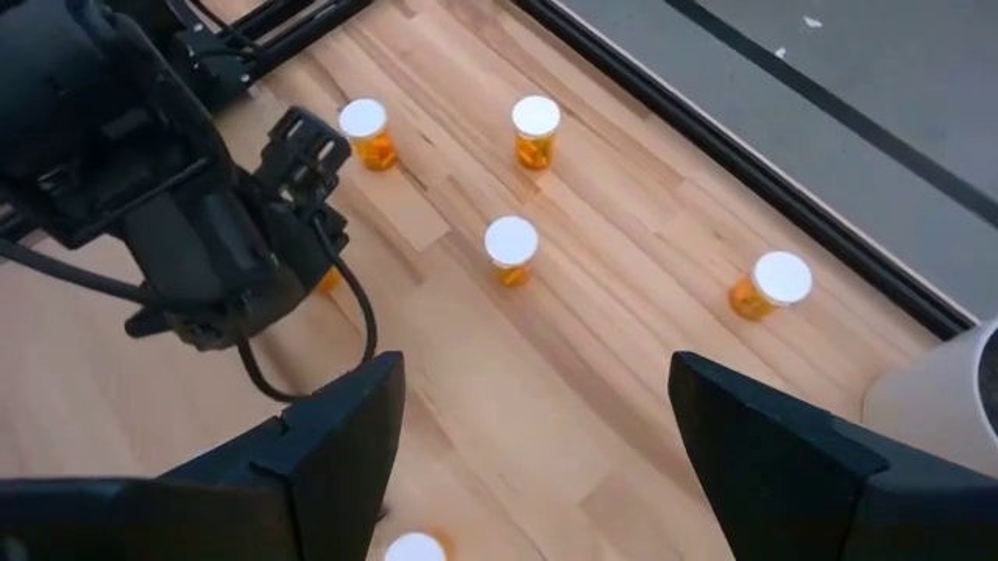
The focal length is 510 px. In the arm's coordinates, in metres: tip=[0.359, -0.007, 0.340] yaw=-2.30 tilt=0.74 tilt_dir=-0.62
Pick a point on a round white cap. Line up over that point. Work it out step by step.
Round white cap: at (535, 109)
Going straight down, the gripper lands at: (546, 454)
Offset right in the image ≈ 0.000 m
Offset up in the image ≈ 0.307 m
Image right, in the arm's axes = (cos(yaw), sin(yaw)) = (cos(-2.30), sin(-2.30)) = (-0.666, -0.746)
Image up, in the arm's axes = (-sin(yaw), cos(yaw)) = (0.746, -0.666)
Move = offset right · image right + offset up · image up = 0.000 · (-0.666, -0.746) + 0.307 · (0.746, -0.666) = (0.229, -0.204) m
Target = tip + move = (0.359, -0.007) + (0.229, -0.204) = (0.588, -0.211) m
Length of the move = √(0.229² + (-0.204)²) = 0.307 m
Lined up before the move (within 0.02 m)? 0.307 ≥ 0.02, so no
